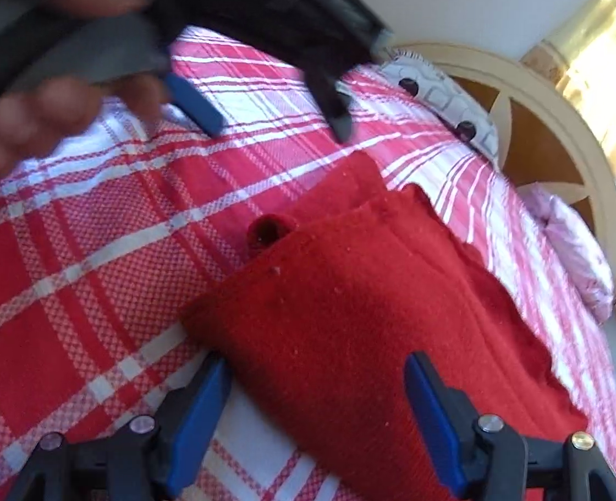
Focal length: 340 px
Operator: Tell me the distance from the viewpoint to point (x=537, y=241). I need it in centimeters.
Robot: Approximately 82.6 cm.
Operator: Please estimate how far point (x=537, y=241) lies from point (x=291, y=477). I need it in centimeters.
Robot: Straight line: 100.1 cm.
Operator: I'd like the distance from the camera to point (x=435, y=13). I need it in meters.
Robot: Looks like 1.310 m.
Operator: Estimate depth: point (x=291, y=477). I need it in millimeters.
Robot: I'd estimate 100 mm.
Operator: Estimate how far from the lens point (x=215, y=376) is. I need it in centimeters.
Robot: Depth: 9.7 cm.
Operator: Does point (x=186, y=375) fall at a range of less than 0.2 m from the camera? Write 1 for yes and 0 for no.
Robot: 1
